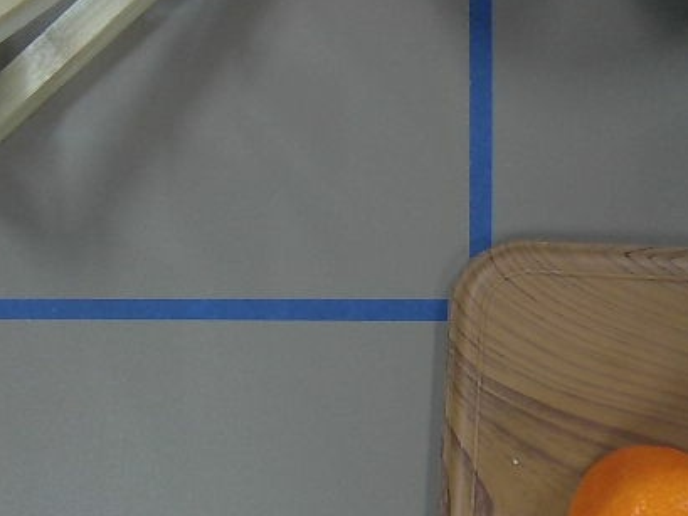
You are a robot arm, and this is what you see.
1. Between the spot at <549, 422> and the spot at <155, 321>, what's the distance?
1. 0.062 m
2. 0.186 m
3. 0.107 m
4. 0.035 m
2
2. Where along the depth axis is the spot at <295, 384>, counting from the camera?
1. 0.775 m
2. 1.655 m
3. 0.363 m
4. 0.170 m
3
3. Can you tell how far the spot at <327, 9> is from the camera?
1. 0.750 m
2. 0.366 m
2
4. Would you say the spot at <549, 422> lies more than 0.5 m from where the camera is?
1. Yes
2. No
2
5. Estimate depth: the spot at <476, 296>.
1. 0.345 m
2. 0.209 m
1
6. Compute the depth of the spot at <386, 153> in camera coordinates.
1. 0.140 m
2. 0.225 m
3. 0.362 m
3
